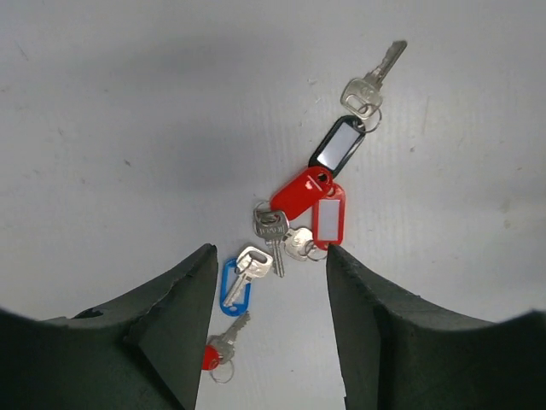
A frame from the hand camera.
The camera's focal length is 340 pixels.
If a bug swapped left and right in a detector, which object would it wrongly call the left one, the bare silver key at pixel x=373, y=81 or the loose keys at pixel x=273, y=231? The bare silver key.
Suppose the bare silver key at pixel x=373, y=81 gets packed so it sits right over the small red tag at pixel x=211, y=357. In the photo, does the bare silver key at pixel x=373, y=81 move left or right? Left.
If the image were rotated 180 degrees in its own plane, which side of the black tag at pixel x=339, y=145 would the blue tag at pixel x=234, y=310 be on, left or right? Right.
In the camera's image, would moving the small red tag at pixel x=211, y=357 straight to the left head it toward the black tag at pixel x=339, y=145? No.
If someone viewed this photo upside down, would the small red tag at pixel x=211, y=357 look higher than the bare silver key at pixel x=373, y=81 to them? Yes.
